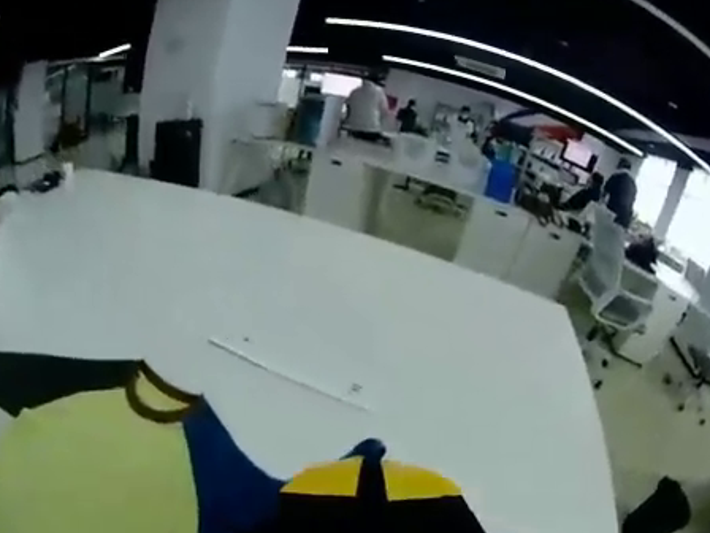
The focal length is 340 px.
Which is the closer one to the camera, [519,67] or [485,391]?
[485,391]

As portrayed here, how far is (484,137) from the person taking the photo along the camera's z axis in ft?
17.948

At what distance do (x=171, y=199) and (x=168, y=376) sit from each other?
0.835 meters

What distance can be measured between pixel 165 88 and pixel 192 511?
329.6 cm

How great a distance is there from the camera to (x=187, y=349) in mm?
488

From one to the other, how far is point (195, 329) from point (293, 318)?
0.184 metres

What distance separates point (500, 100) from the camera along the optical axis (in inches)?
212.05

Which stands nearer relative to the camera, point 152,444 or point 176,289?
point 152,444

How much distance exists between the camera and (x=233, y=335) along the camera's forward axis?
54.2cm

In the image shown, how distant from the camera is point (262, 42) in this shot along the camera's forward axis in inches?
100.25

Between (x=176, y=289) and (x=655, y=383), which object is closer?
(x=176, y=289)

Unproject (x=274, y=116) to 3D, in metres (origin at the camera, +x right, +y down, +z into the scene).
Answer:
(-0.628, -1.190, 2.410)

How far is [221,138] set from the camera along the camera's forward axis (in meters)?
2.634

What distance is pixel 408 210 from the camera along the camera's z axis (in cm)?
412.1

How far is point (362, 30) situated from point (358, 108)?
2443mm

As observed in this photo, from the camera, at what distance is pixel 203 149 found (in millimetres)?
2575

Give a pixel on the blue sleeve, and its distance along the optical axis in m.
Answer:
(235, 478), 0.317 m

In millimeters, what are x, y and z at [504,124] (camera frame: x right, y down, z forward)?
(2611, -2643, 5247)
